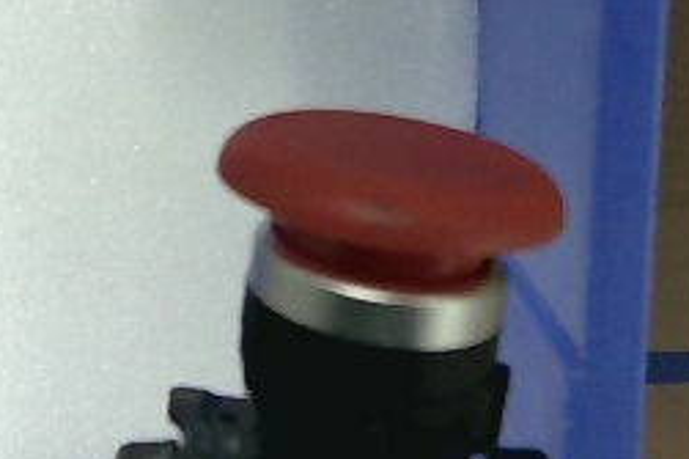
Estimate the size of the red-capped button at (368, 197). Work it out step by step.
Physical size ~ 3.7 cm
Edge pixels: (220, 173), (561, 230)
Size in pixels = sqrt((561 - 220)**2 + (230 - 173)**2) = 346 px
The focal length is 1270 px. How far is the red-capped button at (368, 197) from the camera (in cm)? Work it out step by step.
Distance = focal length * physical size / size in pixels = 1270 * 3.7 / 346 = 13.6 cm
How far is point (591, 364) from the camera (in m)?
0.236
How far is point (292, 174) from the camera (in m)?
0.136
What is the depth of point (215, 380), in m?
0.346
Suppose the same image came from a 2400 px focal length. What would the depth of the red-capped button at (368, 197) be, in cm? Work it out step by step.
Distance = focal length * physical size / size in pixels = 2400 * 3.7 / 346 = 25.7 cm
